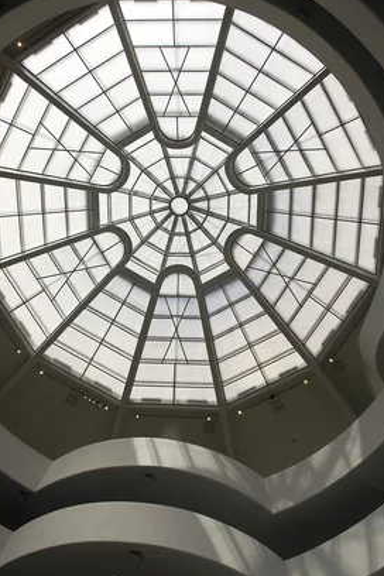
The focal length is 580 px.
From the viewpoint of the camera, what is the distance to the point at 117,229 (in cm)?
2107

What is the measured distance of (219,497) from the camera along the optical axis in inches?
700

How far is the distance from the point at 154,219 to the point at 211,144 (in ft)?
12.0

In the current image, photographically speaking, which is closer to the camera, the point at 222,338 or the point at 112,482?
the point at 112,482

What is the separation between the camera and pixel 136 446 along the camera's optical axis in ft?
59.8

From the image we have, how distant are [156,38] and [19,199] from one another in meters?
6.81

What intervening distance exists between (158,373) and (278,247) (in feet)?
22.6

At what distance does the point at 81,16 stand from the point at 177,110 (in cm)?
449

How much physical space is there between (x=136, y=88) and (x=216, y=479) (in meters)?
12.3

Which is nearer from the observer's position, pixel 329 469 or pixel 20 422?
pixel 329 469

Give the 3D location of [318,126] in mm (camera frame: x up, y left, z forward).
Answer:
(4904, -3834, 17977)

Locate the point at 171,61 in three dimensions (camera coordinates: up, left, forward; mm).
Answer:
(6739, 615, 17569)

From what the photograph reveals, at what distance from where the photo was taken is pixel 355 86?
13.4 m

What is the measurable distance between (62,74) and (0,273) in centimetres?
710

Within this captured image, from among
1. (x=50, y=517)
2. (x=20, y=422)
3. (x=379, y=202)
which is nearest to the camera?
(x=50, y=517)

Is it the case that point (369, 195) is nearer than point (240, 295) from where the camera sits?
Yes

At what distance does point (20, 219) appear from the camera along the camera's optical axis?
780 inches

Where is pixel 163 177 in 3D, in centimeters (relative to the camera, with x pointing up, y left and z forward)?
(394, 104, 2089)

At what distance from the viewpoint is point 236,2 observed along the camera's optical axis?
12.6m

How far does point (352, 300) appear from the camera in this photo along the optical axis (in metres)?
20.5

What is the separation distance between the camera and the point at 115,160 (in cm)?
1995

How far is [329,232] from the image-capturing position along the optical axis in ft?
64.7

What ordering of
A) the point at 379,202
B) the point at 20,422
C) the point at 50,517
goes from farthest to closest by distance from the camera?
the point at 20,422, the point at 379,202, the point at 50,517
